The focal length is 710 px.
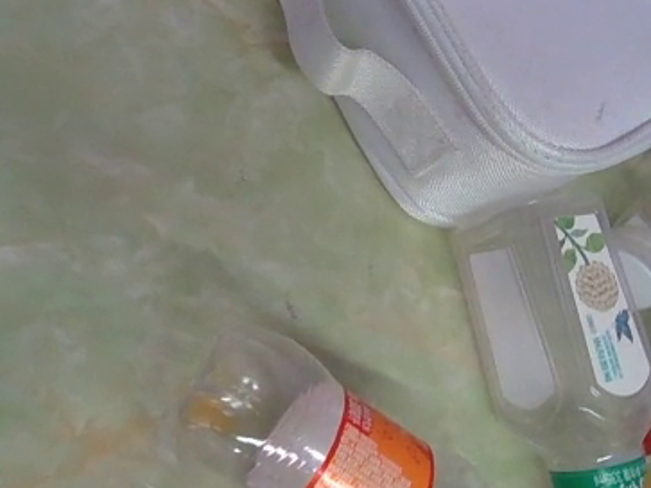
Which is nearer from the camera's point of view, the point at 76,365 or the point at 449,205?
the point at 76,365

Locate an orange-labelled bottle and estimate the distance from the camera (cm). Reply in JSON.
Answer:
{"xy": [339, 474], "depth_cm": 23.1}

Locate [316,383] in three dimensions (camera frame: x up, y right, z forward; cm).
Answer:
(-5.1, -0.4, 26.1)

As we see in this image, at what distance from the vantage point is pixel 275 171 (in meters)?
0.321

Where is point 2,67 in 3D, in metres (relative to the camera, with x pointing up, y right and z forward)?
(0.072, -0.133, 0.279)

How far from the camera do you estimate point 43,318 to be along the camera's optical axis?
0.852ft

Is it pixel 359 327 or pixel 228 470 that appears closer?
pixel 228 470

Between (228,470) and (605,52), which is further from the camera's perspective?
(605,52)

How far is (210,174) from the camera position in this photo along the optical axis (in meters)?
0.306

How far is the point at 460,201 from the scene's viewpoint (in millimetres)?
321

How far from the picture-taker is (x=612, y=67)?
0.303 m

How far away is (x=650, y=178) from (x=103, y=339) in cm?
30.3

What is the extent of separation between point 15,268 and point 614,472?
0.828 feet

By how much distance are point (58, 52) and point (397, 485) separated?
218 mm

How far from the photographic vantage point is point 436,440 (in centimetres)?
31.7

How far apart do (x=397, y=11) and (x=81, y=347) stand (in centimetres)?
17.9

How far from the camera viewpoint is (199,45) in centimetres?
32.2

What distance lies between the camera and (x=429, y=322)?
0.334m
